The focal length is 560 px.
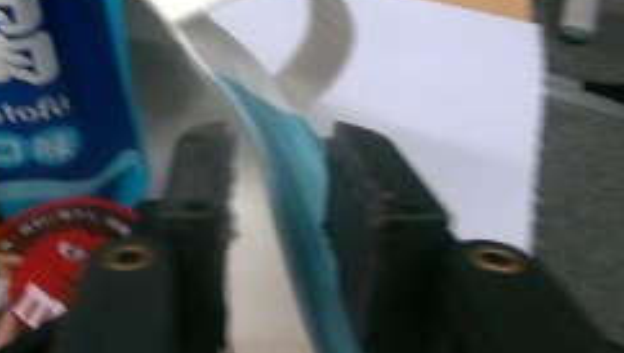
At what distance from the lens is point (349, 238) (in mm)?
88

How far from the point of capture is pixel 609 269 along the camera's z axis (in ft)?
3.404

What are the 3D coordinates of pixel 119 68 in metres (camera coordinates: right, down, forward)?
(-0.050, -0.028, 0.140)

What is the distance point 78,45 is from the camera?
0.463ft

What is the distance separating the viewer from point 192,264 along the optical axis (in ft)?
0.246

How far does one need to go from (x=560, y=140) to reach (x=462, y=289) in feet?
4.026

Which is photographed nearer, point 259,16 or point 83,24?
point 83,24

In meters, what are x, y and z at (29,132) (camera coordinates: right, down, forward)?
(-0.082, -0.013, 0.153)

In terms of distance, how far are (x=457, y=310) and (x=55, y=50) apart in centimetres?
11.7

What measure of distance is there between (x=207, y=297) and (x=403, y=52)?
0.298m

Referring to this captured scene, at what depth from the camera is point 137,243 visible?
0.232 ft

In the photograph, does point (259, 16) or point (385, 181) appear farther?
point (259, 16)

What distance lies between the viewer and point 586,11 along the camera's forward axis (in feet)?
4.617

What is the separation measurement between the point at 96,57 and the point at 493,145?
230mm

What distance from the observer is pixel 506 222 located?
0.944ft

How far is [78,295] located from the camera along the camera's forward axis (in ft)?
0.200

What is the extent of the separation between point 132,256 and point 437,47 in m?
0.317

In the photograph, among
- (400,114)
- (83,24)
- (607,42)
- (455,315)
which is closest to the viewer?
(455,315)

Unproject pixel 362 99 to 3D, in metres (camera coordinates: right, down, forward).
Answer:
(0.027, -0.044, 0.326)

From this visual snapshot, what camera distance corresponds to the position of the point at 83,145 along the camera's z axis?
0.165 metres

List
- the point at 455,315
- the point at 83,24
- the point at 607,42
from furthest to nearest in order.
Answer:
the point at 607,42
the point at 83,24
the point at 455,315

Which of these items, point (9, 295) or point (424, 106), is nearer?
point (9, 295)

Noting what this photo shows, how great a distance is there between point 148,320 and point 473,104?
29.9 centimetres
